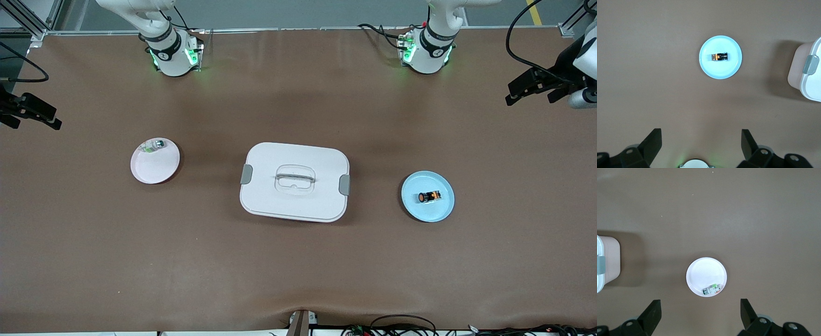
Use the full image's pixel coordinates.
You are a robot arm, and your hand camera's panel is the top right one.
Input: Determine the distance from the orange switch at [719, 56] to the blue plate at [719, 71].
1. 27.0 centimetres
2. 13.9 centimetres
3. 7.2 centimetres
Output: 3
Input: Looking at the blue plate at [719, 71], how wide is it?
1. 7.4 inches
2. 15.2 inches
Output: 1
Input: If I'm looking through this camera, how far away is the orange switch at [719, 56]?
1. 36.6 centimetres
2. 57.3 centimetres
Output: 2
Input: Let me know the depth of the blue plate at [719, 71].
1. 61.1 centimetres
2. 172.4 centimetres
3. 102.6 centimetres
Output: 1
